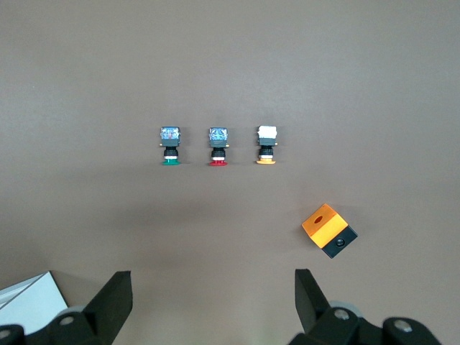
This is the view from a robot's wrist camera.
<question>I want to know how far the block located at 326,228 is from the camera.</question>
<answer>I'd estimate 54.3 centimetres.</answer>
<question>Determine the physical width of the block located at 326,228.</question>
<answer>That'd be about 9.0 centimetres.</answer>
